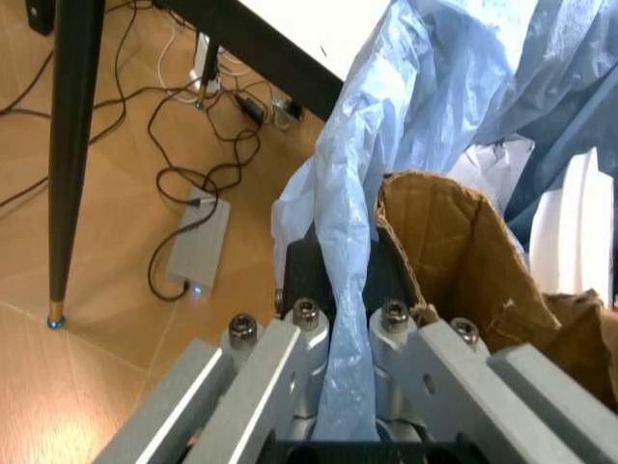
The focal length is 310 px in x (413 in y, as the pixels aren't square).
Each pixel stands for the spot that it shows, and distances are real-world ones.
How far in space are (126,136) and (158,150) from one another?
10.5 cm

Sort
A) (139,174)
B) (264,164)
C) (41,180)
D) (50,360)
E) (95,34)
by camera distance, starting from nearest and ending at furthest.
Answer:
(95,34), (50,360), (41,180), (139,174), (264,164)

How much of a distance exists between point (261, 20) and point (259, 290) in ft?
2.75

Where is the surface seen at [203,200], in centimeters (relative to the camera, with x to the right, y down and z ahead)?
(-35.3, -9.2, 105.5)

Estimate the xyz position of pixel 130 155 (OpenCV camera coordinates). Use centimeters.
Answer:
(-60.1, -20.9, 105.5)

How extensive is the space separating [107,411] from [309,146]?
109.8 cm

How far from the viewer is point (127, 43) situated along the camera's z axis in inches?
49.44

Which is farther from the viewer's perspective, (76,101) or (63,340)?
(63,340)

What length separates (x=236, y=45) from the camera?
0.981ft

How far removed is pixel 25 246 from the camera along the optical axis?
809 mm

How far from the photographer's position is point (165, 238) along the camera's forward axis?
0.98 metres

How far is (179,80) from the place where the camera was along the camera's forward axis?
1.30 meters

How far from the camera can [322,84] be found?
0.29 meters

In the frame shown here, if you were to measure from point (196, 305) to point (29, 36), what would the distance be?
0.93 metres

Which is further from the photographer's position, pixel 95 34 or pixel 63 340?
pixel 63 340

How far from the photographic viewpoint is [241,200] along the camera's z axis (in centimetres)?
118.4

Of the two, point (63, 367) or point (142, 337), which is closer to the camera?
point (63, 367)

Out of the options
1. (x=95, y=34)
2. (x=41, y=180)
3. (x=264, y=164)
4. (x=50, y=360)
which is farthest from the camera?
(x=264, y=164)

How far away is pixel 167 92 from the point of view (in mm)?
1244

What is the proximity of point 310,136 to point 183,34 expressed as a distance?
0.68 meters

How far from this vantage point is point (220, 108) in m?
1.34

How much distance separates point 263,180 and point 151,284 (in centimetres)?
53.5

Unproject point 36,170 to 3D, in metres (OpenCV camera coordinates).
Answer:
(-0.788, -0.146, 0.898)
